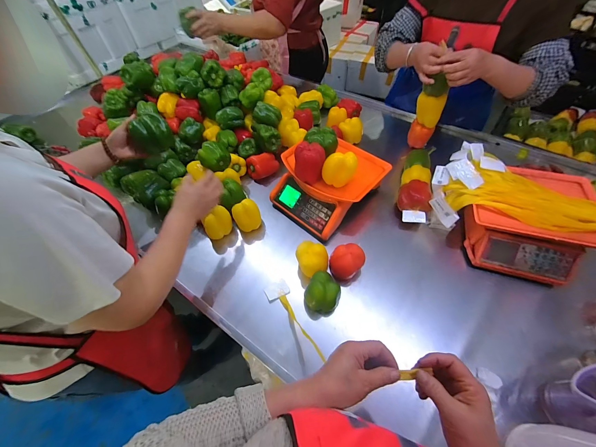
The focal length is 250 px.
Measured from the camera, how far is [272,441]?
0.235 m

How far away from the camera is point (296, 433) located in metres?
0.229

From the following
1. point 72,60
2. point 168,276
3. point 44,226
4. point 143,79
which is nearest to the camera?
point 44,226

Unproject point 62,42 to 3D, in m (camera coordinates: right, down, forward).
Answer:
(-1.346, -1.034, 1.450)

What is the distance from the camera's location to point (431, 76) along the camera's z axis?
0.744 m

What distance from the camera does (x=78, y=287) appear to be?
0.325 m

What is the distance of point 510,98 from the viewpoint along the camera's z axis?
2.582ft

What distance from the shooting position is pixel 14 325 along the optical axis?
0.371m

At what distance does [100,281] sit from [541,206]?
3.028 ft

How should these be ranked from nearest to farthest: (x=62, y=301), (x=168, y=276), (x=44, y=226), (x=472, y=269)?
(x=44, y=226) < (x=62, y=301) < (x=168, y=276) < (x=472, y=269)

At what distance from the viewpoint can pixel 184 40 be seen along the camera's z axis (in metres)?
1.712

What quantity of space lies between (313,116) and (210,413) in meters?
1.022

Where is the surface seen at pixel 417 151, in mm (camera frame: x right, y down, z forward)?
(424, -255, 901)

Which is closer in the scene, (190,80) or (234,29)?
(190,80)

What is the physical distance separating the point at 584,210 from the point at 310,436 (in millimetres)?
798

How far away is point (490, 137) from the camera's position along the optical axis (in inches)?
40.40

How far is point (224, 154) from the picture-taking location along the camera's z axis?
2.644ft

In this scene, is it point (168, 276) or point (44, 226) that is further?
point (168, 276)

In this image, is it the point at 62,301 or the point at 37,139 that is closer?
the point at 62,301

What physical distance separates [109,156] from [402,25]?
1049mm

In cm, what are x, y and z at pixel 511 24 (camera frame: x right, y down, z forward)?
(64.9, -60.7, 77.3)

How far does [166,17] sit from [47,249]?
2.249m

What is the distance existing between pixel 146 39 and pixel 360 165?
197.5cm
